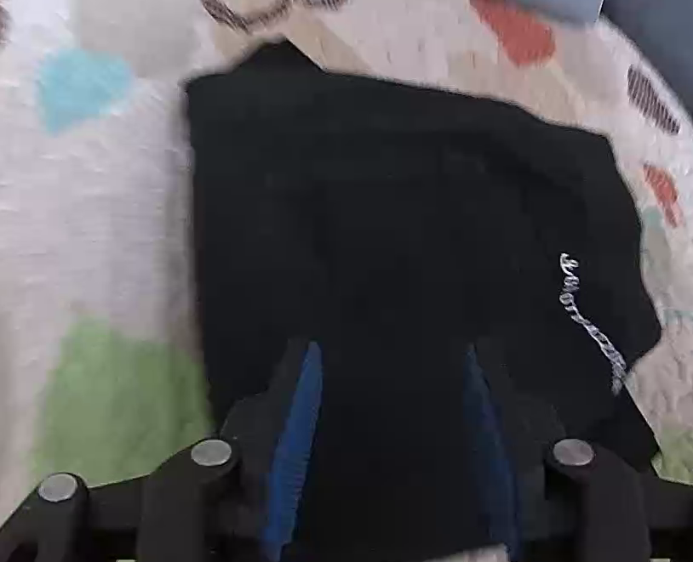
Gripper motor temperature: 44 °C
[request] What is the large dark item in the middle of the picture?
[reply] A folded black garment
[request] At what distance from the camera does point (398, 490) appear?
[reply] 161mm.
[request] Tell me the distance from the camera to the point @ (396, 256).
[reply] 181mm.
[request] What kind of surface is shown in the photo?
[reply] It is a pale fabric cover with a pattern of colourful patches.
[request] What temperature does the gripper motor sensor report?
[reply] 44 °C
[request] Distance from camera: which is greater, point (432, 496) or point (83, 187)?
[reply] Point (83, 187).
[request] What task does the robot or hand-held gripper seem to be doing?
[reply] It seems to be folding or picking up a piece of clothing.
